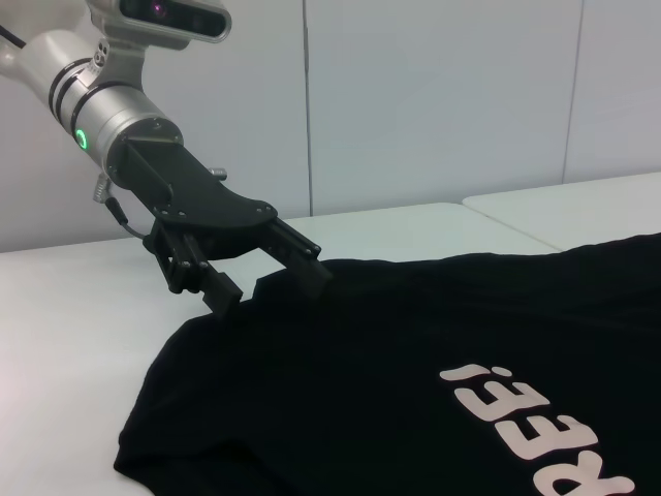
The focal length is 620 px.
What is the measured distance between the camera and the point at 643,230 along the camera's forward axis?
71.4cm

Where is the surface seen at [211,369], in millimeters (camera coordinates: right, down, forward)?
(-85, 81, 425)

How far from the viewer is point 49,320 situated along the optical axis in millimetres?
522

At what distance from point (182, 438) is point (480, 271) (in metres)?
0.336

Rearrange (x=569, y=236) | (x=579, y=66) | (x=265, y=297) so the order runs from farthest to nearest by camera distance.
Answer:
(x=579, y=66)
(x=569, y=236)
(x=265, y=297)

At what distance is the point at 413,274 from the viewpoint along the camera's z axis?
0.583 metres

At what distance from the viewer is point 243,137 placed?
750 millimetres

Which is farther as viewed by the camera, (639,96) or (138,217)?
(639,96)

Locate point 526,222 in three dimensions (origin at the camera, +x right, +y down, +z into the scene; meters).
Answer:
(0.227, -0.032, 0.754)

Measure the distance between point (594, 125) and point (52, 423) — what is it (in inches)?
32.04

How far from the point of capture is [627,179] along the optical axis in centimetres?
94.7

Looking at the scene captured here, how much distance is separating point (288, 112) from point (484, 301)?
1.183 feet

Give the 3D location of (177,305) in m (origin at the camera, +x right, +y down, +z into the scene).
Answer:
(-0.140, 0.049, 0.548)

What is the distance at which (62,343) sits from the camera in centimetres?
48.3

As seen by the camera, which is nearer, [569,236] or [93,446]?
[93,446]

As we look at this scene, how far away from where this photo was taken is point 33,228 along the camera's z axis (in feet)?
2.311

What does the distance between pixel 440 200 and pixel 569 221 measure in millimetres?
182

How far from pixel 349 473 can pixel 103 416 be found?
16.3cm

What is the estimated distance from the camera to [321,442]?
1.163 feet

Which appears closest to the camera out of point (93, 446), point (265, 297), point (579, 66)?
point (93, 446)

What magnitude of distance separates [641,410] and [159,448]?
0.932 ft

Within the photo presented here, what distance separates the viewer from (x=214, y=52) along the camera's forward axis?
2.317 ft

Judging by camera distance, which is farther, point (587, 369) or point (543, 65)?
point (543, 65)
